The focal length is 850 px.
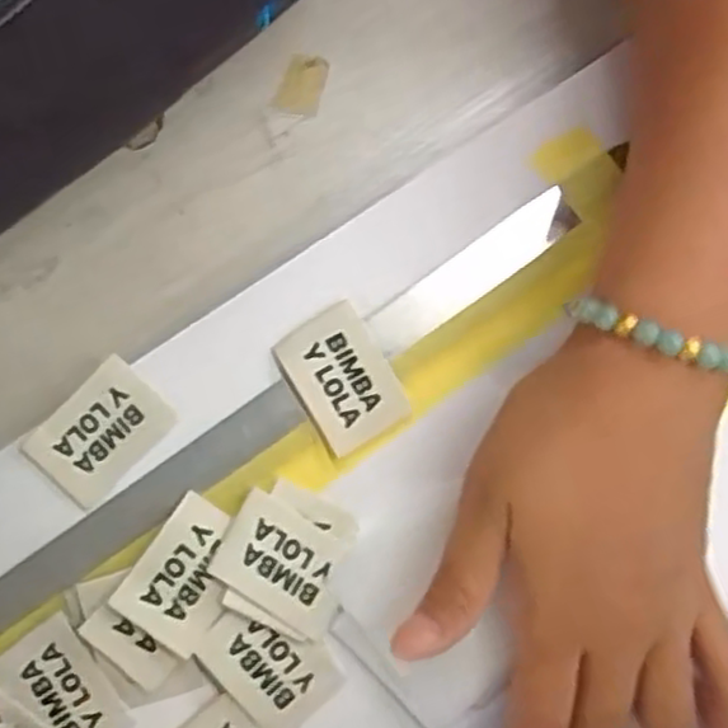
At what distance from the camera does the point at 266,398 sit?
317 mm

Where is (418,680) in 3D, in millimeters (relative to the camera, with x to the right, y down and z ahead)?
(18, 112, 313)

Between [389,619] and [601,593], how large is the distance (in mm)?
75

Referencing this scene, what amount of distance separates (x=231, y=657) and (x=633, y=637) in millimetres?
135

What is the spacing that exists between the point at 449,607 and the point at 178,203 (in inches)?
7.24

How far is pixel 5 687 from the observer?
29.7cm

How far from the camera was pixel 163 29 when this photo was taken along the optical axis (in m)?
0.25

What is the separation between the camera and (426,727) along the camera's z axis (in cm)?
31.7

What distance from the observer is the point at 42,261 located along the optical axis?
32.9 cm

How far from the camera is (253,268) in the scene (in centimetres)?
33.5

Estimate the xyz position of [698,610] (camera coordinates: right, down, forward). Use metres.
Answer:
(0.110, 0.082, 0.306)

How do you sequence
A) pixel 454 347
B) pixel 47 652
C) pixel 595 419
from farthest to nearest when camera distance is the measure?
pixel 454 347 → pixel 47 652 → pixel 595 419

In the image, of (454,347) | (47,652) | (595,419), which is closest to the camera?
(595,419)

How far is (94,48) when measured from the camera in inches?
8.92

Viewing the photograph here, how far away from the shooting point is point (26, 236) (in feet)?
1.08

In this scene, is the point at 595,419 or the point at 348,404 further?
the point at 348,404

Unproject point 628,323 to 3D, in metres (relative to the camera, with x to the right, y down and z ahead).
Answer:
(0.079, -0.013, 0.271)

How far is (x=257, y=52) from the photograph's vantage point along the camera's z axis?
342 millimetres

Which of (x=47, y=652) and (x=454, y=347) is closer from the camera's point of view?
(x=47, y=652)

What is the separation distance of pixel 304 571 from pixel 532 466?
0.294 feet

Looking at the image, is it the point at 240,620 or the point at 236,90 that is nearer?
the point at 240,620

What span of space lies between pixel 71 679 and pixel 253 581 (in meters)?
0.07

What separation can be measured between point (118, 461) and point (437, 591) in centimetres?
12.2
